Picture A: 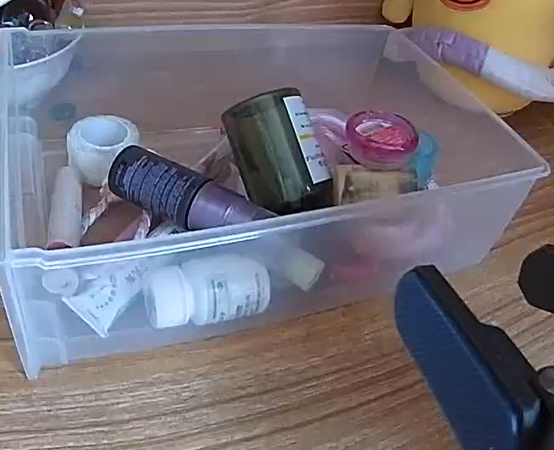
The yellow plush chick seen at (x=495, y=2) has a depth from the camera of 0.343 m.
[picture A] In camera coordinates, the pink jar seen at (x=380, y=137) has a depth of 0.237 m.
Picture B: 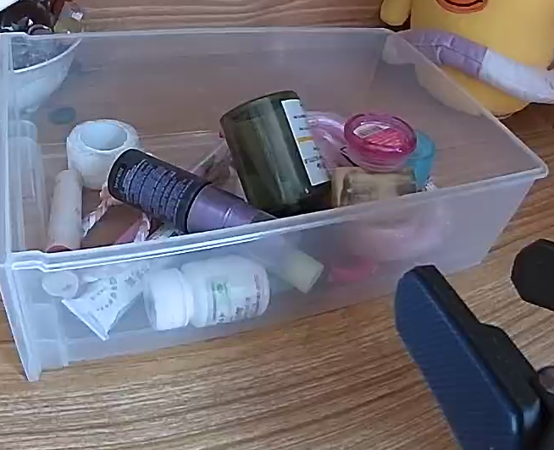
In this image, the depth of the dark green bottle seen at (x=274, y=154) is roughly 0.235 m.
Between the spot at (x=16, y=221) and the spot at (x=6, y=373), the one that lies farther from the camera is the spot at (x=6, y=373).
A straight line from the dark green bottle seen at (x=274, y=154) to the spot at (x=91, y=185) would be 0.102 m long.
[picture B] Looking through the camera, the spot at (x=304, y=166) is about 0.235 m away.
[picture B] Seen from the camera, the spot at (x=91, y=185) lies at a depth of 0.263 m.
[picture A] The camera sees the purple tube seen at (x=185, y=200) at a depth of 0.218 m.
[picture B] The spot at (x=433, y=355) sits 0.100 m from the camera.
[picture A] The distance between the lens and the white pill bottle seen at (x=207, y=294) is 0.197 m.
